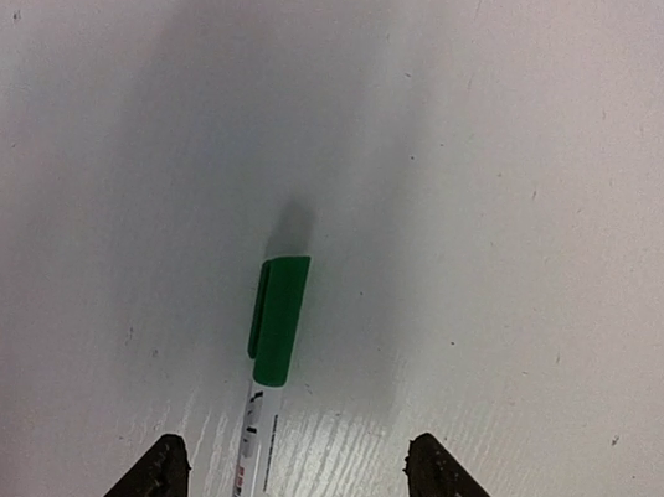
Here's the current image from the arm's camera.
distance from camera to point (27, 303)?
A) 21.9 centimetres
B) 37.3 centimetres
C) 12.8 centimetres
C) 12.8 centimetres
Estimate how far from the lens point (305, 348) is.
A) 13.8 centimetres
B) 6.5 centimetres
A) 13.8 centimetres
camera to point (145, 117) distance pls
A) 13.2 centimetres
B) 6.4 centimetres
A) 13.2 centimetres
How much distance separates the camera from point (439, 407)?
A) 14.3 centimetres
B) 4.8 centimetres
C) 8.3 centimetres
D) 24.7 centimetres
A) 14.3 centimetres
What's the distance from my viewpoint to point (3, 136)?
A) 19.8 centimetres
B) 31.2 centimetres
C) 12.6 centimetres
C) 12.6 centimetres
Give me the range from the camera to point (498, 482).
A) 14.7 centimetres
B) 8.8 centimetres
A) 14.7 centimetres
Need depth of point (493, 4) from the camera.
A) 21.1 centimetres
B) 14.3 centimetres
B) 14.3 centimetres
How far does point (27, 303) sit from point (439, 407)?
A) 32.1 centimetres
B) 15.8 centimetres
B) 15.8 centimetres
